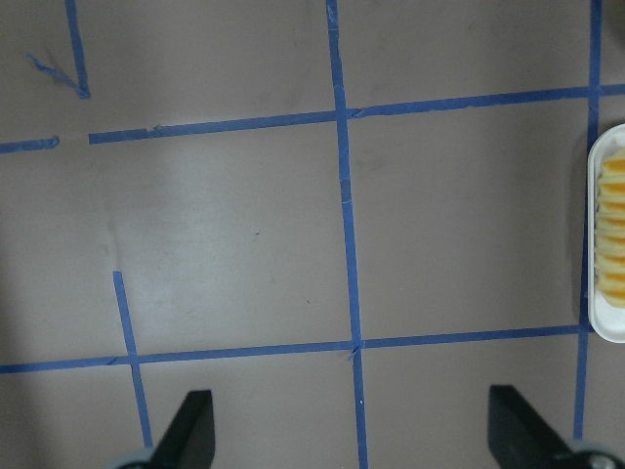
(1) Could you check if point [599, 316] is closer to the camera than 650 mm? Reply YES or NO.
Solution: YES
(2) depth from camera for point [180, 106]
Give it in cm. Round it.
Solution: 44 cm from the camera.
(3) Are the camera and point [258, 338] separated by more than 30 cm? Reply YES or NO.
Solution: YES
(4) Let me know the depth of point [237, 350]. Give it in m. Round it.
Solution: The camera is 0.49 m from point [237, 350].
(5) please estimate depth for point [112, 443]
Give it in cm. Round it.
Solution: Close to 52 cm.
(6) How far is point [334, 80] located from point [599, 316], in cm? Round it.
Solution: About 36 cm.
